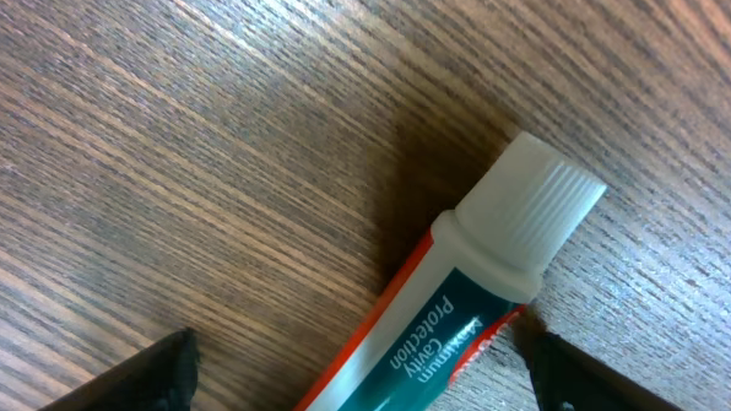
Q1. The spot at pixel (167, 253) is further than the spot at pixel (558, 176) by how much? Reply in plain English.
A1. That's about 1.1 in.

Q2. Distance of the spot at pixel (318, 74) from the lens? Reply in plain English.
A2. Estimated at 2.9 in.

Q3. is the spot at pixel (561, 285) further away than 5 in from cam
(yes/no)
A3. No

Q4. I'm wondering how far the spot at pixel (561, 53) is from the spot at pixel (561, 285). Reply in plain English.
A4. I'd say 2.0 in.

